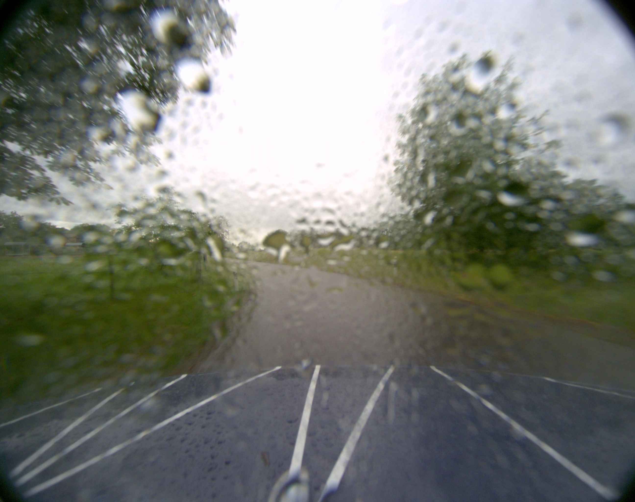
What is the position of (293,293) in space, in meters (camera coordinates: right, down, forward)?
(-1.01, 1.56, 8.82)

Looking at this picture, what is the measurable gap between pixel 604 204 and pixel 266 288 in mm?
14351

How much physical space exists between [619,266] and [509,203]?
174 inches

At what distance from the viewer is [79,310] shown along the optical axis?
215 inches

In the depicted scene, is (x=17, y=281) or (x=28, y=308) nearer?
(x=28, y=308)

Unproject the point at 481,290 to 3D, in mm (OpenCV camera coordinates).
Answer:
(5047, 1145, 6922)

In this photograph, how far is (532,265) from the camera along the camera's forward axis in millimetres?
10375

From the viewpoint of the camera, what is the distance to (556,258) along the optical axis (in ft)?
35.7

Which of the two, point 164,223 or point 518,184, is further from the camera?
point 164,223

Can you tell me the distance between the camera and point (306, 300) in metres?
7.49

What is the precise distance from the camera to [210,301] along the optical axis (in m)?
7.27

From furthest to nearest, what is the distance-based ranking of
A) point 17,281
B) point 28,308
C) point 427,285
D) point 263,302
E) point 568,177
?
point 17,281 → point 568,177 → point 427,285 → point 263,302 → point 28,308

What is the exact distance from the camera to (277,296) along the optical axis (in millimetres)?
8307

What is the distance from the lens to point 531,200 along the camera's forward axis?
29.2ft

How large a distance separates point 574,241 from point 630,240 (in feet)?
4.82

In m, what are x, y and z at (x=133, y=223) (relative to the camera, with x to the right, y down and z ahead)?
(-7.57, -1.20, 9.10)

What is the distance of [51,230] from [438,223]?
77.7 m

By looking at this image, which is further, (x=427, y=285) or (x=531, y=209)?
(x=531, y=209)

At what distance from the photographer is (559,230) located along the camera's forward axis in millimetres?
10525

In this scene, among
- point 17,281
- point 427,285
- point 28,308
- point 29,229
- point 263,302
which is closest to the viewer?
point 28,308

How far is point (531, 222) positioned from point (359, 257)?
33.1 feet

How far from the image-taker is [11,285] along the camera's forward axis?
9.58 meters

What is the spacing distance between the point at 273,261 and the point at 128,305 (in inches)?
878
